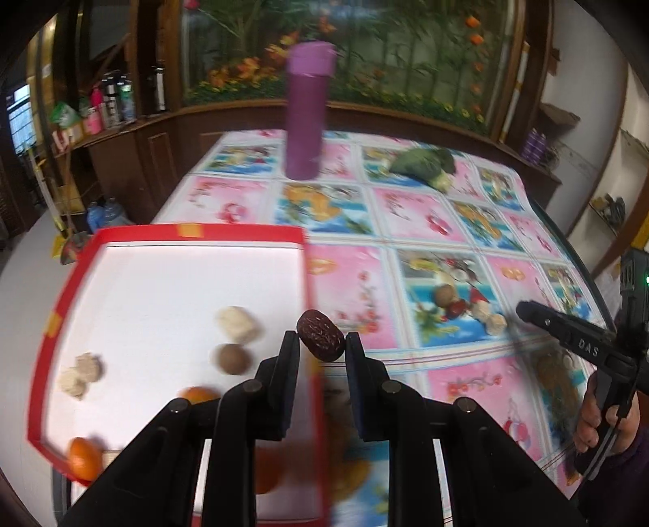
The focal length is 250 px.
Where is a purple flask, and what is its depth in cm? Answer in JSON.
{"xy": [305, 110], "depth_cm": 29.0}
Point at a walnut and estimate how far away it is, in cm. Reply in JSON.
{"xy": [232, 358], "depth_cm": 15.6}
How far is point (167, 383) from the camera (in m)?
0.148
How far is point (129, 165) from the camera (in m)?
0.951
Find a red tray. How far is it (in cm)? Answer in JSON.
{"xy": [195, 232], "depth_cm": 23.4}
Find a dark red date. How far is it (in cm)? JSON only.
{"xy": [321, 335], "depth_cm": 11.9}
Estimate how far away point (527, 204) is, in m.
0.457
